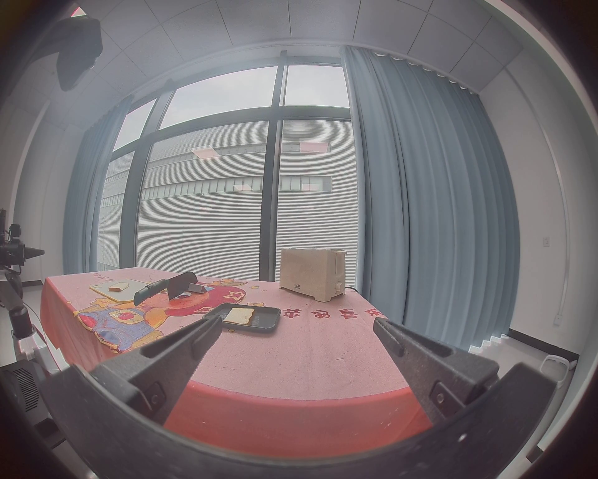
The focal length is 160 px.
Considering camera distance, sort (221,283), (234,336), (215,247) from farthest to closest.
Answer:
(215,247) → (221,283) → (234,336)

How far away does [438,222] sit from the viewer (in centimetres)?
83.4

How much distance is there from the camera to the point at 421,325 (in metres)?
0.831

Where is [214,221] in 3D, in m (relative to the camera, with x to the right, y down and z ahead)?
(-0.648, -0.140, 1.171)

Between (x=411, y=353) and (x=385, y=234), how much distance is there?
839mm

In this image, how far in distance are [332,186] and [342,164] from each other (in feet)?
0.596

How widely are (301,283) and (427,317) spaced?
962 mm

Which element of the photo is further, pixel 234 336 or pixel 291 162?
pixel 291 162

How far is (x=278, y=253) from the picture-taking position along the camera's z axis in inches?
42.32

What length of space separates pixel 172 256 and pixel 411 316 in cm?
186.3

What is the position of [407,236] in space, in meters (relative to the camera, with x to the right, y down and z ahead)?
(0.616, -0.020, 0.817)

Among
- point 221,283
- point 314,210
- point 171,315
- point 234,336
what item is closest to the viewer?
point 234,336

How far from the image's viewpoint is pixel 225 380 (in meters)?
0.154

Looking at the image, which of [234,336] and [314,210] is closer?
[234,336]

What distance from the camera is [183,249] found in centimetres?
118.2

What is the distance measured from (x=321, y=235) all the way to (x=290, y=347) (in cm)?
87.3

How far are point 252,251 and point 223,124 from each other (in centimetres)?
115.9

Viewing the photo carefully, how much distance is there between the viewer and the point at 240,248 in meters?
1.157

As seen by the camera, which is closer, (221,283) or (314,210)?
(221,283)

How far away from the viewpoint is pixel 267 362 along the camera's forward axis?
0.661 ft

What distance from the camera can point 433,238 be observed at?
2.743 feet

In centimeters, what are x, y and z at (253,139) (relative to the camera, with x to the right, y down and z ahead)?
(-36.8, -82.3, 117.0)

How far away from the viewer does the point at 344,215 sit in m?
1.059
